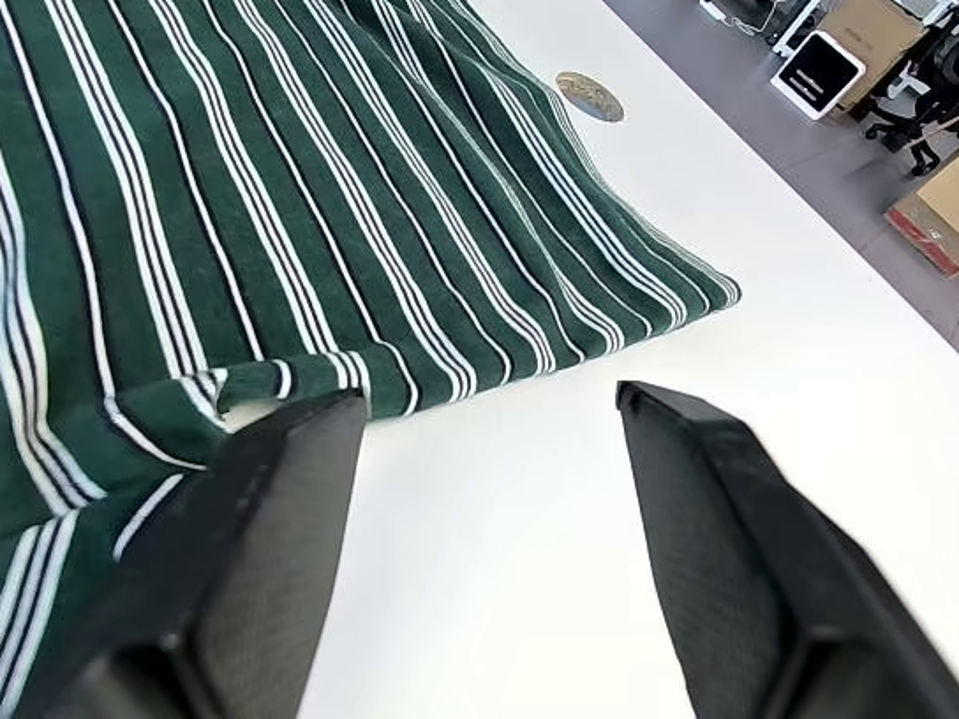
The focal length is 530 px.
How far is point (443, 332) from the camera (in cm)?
19.3
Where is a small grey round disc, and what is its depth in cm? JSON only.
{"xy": [591, 96], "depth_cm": 37.6}
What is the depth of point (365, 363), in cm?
16.8
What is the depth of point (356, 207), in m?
0.213
